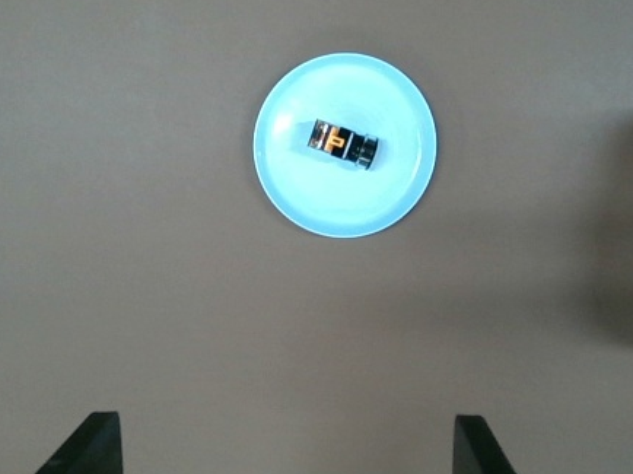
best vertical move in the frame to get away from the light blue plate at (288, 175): down
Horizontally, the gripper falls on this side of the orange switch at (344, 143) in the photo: left
